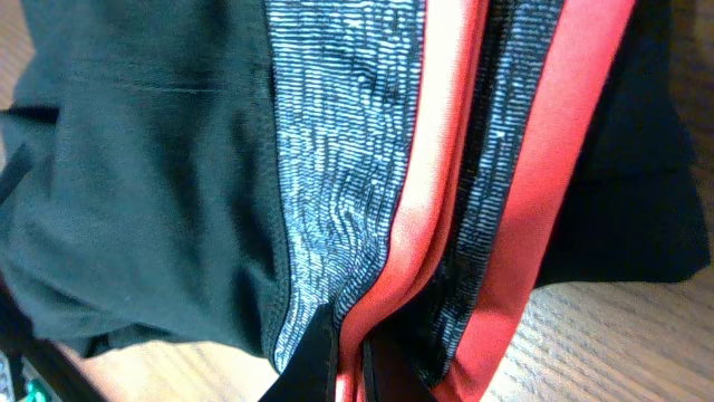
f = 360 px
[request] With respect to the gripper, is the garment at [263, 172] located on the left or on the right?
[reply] left
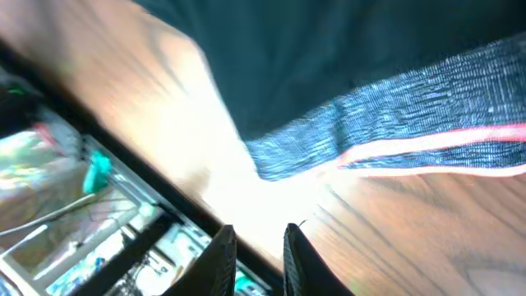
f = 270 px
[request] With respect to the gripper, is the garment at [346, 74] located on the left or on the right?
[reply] right
